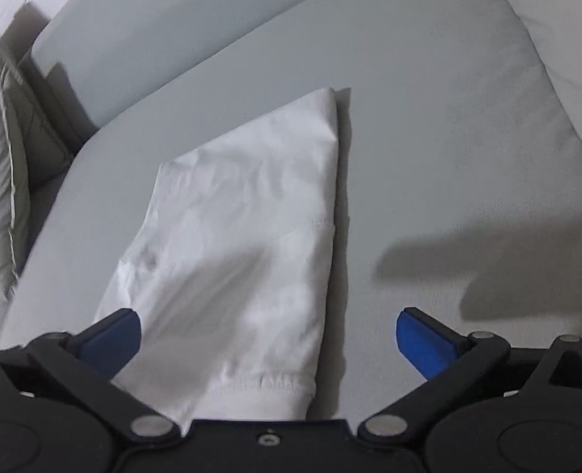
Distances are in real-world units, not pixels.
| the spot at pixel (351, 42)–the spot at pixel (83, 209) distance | 456 mm |
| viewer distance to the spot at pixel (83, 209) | 566 mm |
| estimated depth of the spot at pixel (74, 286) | 453 mm |
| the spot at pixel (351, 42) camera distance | 384 mm |
